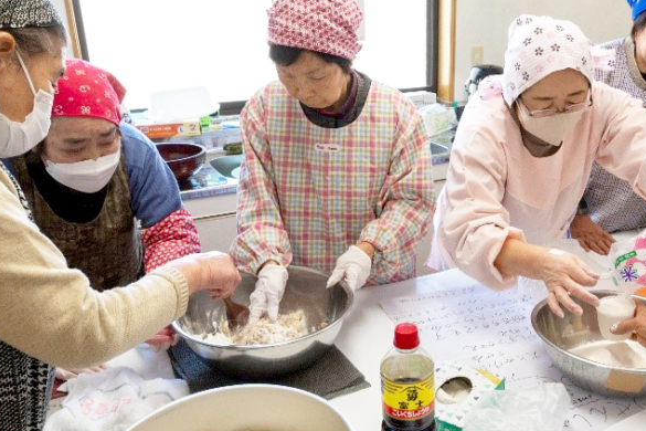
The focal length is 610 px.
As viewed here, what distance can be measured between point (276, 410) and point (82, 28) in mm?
2785

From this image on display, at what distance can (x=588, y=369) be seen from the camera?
1022 mm

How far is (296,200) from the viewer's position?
1635 millimetres

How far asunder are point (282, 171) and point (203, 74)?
6.94ft

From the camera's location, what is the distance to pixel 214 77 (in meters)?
3.58

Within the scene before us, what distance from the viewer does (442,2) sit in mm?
3679

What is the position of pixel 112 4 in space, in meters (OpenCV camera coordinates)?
(-1.03, -1.05, 3.27)

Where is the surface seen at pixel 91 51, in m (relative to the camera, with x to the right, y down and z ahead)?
(-1.13, -0.82, 3.27)

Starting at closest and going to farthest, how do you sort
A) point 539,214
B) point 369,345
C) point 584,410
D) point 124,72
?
point 584,410 → point 369,345 → point 539,214 → point 124,72

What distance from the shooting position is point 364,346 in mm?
1304

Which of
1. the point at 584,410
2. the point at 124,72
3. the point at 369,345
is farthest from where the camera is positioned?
the point at 124,72

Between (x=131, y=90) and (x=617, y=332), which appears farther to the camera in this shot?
(x=131, y=90)

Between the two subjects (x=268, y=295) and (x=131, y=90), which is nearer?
(x=268, y=295)

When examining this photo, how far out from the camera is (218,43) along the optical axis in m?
3.53

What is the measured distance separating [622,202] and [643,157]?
495 mm

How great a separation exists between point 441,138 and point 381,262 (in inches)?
76.2

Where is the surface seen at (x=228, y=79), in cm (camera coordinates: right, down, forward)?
(-51, -77, 360)

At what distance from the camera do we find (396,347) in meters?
0.82

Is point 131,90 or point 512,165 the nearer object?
point 512,165

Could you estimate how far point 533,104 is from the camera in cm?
141

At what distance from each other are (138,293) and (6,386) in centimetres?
21

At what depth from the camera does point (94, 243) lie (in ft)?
5.28

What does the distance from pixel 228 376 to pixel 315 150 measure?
2.05 feet
